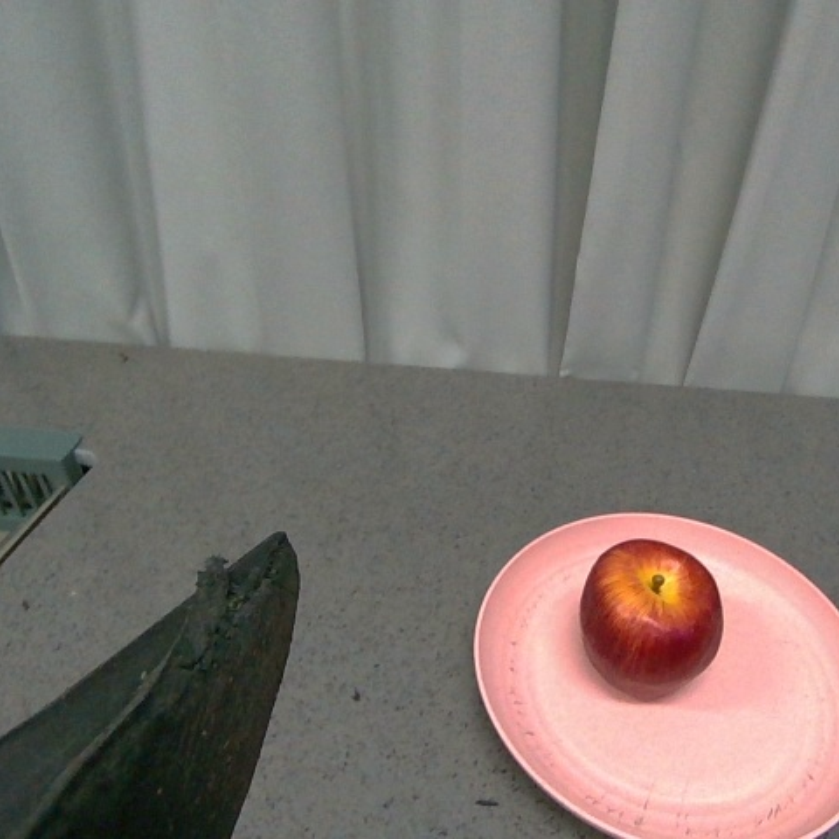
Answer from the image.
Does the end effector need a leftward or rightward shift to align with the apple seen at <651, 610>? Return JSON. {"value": "right"}
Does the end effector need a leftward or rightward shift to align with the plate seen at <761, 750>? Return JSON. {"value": "right"}
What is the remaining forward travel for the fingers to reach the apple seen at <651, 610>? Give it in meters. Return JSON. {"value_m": 0.19}
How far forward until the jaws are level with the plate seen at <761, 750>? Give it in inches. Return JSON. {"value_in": 6}
